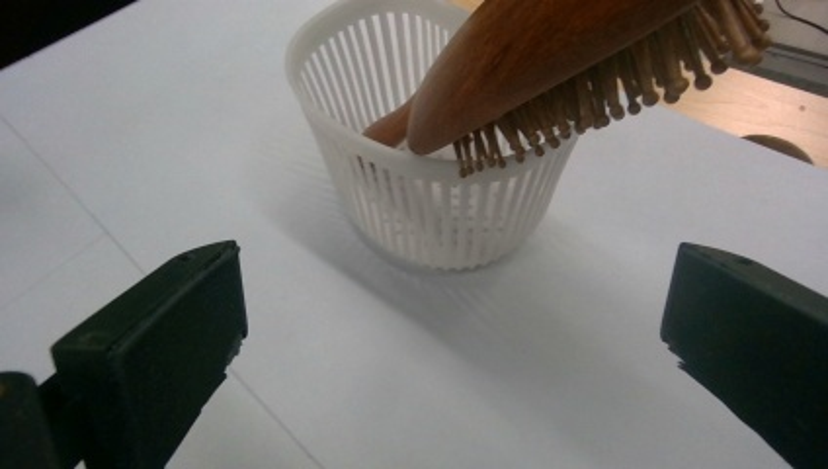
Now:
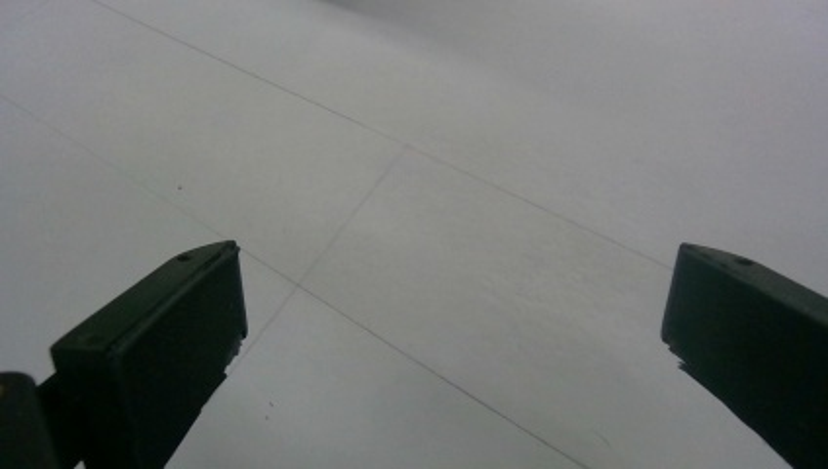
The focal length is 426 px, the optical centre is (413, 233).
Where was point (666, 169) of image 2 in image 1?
out of view
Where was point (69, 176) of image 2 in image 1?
out of view
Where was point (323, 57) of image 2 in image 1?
[401, 435]
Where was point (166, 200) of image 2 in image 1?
out of view
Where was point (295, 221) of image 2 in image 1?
out of view
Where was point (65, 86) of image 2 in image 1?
hidden
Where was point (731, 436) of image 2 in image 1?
out of view
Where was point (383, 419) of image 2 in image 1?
out of view
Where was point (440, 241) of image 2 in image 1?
out of view
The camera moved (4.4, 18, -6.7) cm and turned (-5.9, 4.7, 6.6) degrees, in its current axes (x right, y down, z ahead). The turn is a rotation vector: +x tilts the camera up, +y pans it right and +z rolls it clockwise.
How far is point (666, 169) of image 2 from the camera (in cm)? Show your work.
Match in image 1: out of view, so can't triangulate
Depth by eye ≈ 21.1 cm
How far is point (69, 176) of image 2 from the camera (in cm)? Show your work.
Match in image 1: out of view, so can't triangulate
Depth by eye ≈ 23.3 cm
